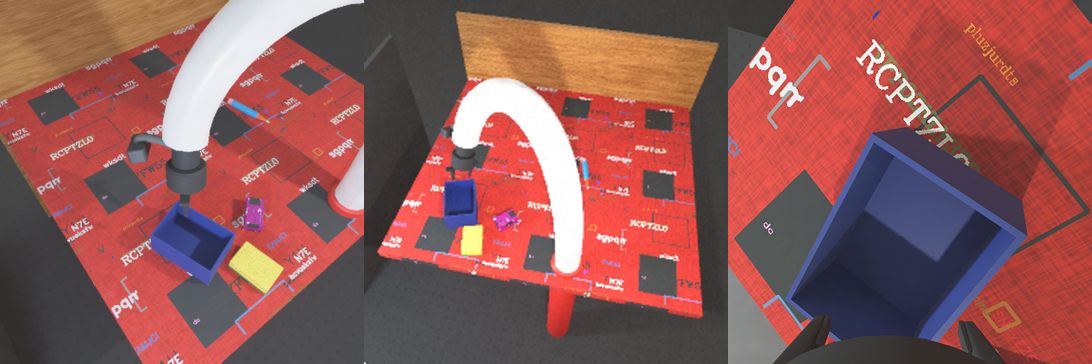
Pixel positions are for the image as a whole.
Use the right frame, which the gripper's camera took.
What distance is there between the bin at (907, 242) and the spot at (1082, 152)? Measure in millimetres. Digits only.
134
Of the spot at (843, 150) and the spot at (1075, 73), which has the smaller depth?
spot at (1075, 73)
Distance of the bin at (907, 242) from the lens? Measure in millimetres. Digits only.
241
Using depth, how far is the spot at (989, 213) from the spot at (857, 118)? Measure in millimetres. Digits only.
128
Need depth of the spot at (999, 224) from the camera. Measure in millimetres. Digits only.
156
